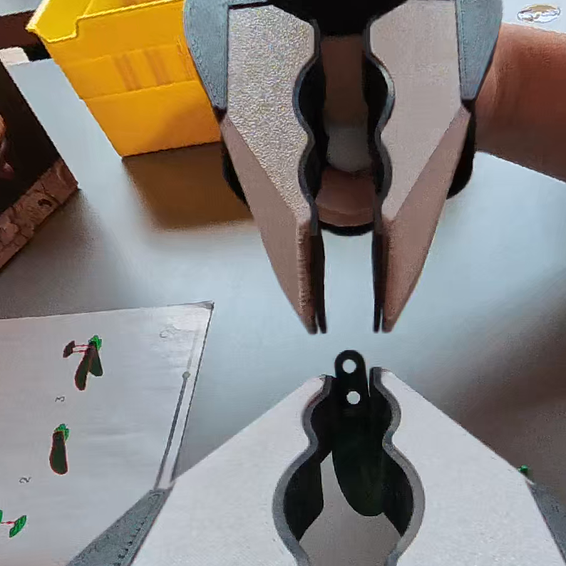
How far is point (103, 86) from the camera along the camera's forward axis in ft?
1.609

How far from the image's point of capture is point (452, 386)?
286mm

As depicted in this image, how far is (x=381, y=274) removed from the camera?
0.479 ft

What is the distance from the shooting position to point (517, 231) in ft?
1.183

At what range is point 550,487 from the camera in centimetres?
23.1

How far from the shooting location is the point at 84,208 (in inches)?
19.44

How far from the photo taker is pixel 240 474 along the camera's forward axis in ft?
0.314

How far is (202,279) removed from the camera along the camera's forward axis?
39.8 cm
